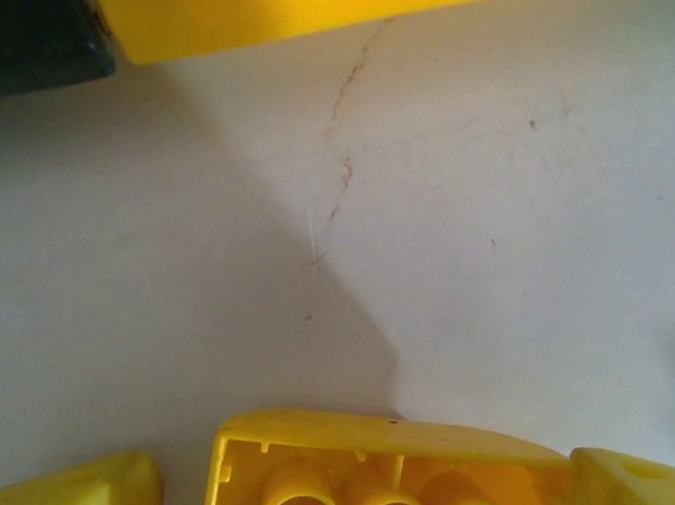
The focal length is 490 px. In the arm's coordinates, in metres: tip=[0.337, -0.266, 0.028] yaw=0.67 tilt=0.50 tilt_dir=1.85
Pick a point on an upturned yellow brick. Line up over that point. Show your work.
Upturned yellow brick: pixel (390, 499)
Spot straight below the gripper: (361, 475)
Gap right in the image ~ 0.001 m
Gap up in the image ~ 0.000 m
Image right, in the arm's axes = (cos(yaw), sin(yaw)) = (cos(0.67), sin(0.67)) = (0.784, 0.621)
Image up, in the arm's axes = (-sin(yaw), cos(yaw)) = (-0.621, 0.784)
Move = gap right * image right + gap up * image up = 0.001 * (0.784, 0.621) + 0.000 * (-0.621, 0.784) = (0.001, 0.001) m
Target = tip + move = (0.337, -0.266) + (0.001, 0.001) = (0.338, -0.265) m
Length of the move = sqrt(0.001**2 + 0.001**2) = 0.001 m
Lined up before the move (within 0.02 m)? 0.001 < 0.02, so yes
